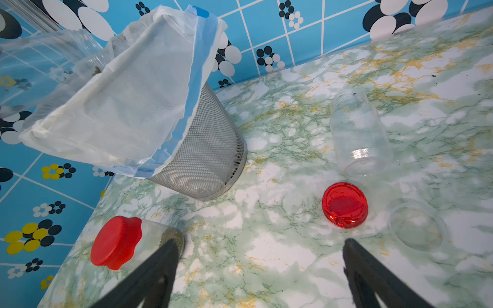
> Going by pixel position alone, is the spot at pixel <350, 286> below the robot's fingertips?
yes
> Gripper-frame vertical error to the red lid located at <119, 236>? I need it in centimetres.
down: 13.0
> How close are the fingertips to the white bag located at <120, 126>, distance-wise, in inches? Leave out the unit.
7.6
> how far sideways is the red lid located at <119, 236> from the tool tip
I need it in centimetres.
left: 20.4
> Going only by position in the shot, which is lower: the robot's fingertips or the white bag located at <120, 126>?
the robot's fingertips
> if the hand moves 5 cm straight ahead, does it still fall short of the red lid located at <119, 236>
yes
